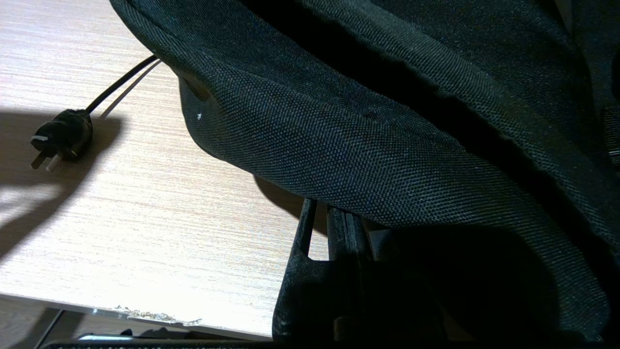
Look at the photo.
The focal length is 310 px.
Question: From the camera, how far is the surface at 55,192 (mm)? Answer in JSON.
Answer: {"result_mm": 235}

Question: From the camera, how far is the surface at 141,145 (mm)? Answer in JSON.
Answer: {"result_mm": 256}

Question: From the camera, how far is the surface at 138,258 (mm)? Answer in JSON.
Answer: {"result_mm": 213}

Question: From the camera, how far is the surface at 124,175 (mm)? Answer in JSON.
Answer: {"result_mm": 243}

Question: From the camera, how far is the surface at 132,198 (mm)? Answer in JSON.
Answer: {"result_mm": 234}

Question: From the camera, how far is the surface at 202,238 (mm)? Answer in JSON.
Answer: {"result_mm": 221}

